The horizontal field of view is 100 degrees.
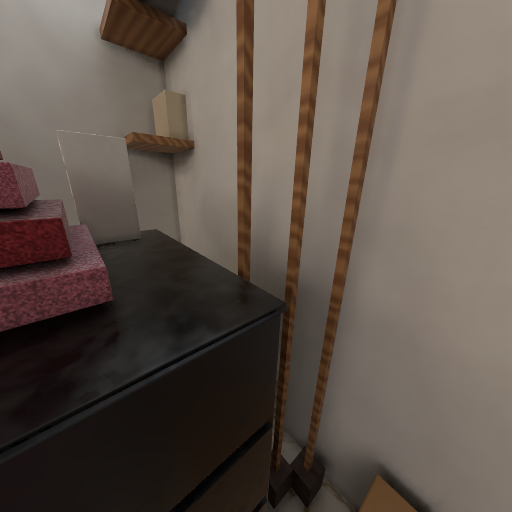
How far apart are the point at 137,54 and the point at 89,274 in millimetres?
1551

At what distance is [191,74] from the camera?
3.522 feet

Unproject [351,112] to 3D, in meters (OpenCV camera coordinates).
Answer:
(0.246, -0.370, 0.547)

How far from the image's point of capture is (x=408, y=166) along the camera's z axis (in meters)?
0.480

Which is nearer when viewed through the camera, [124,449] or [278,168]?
[124,449]

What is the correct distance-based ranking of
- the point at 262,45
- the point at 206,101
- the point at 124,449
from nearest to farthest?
the point at 124,449 < the point at 262,45 < the point at 206,101

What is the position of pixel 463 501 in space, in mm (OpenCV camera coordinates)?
(519, 614, 530)

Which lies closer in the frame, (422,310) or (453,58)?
(453,58)

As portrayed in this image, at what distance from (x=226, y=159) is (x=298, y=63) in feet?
1.527

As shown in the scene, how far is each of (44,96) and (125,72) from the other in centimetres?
41.8

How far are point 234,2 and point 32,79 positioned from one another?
38.59 inches

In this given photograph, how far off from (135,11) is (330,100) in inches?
39.02

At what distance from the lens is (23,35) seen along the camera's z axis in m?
0.929

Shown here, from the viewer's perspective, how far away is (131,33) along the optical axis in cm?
103.6

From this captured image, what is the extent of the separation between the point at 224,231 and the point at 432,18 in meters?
0.945

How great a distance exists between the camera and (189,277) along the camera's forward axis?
39.3 centimetres

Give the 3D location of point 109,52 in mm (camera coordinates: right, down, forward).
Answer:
(-771, -1071, 1116)

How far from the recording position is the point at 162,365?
20.7cm

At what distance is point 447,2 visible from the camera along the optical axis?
0.388m

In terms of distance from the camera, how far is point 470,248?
0.430m

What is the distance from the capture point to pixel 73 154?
18.92 inches

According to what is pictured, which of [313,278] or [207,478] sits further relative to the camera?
[313,278]

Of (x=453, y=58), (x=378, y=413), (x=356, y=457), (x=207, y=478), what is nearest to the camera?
(x=207, y=478)
